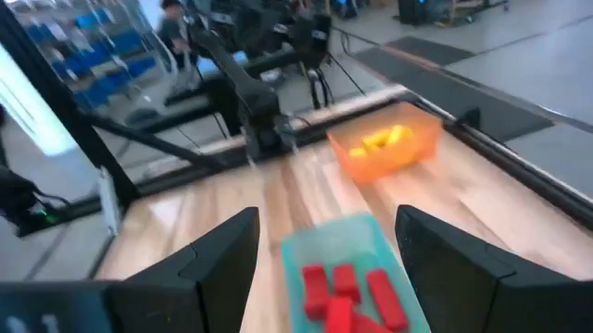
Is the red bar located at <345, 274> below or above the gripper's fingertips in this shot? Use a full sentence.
In the shot, the red bar located at <345, 274> is below the gripper's fingertips.
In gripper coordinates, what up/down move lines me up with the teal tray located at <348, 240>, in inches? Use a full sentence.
The TCP, moving up or down in the end effector's frame to center on the teal tray located at <348, 240>, needs to go 7.4 inches down.
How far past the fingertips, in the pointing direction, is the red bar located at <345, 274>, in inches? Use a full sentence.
In the gripper's forward direction, the gap from the tips to the red bar located at <345, 274> measures 8.6 inches.
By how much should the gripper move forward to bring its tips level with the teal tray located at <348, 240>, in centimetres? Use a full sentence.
Counting only the direction the gripper points, the teal tray located at <348, 240> is ahead of the jaw tips by 26.1 centimetres.
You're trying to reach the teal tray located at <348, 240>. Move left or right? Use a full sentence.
Relative to the gripper, the teal tray located at <348, 240> is on the right.
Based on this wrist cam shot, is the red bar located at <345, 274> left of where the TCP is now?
nope
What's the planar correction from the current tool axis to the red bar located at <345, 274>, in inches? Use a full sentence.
The sideways and vertical offset from the gripper's axis to the red bar located at <345, 274> is 1.8 inches right and 8.3 inches down.
